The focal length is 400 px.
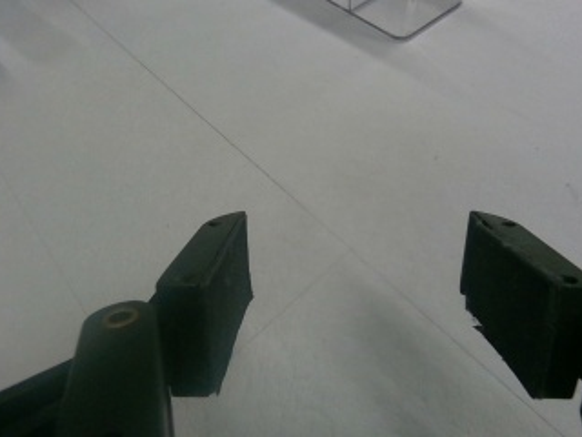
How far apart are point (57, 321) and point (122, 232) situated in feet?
0.139

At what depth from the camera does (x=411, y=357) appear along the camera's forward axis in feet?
0.442

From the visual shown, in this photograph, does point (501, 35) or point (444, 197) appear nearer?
point (444, 197)

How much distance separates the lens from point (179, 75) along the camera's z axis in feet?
0.754

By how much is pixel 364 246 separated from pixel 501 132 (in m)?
0.090

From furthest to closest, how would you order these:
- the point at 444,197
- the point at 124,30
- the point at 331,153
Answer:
the point at 124,30 > the point at 331,153 > the point at 444,197

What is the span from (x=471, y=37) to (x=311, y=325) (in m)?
0.186

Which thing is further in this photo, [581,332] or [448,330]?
[448,330]

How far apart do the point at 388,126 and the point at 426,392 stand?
120 millimetres

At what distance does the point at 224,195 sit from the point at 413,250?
0.086 m

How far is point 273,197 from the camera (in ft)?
0.583

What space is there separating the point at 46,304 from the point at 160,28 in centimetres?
18.0

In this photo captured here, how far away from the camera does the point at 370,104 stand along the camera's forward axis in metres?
0.200

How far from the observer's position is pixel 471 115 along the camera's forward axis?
0.188 meters

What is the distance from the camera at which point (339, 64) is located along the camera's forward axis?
21.8 centimetres

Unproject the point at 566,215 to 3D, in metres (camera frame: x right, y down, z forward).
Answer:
(0.114, -0.001, 0.154)

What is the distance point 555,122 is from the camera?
0.588ft

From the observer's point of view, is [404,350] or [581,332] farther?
[404,350]

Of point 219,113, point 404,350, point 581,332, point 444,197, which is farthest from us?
point 219,113

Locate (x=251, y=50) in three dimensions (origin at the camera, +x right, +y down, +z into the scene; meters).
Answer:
(-0.022, -0.099, 0.234)

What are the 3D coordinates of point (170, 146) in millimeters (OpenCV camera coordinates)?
(-60, -36, 202)

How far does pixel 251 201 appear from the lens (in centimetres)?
17.8

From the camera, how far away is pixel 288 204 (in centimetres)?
17.5
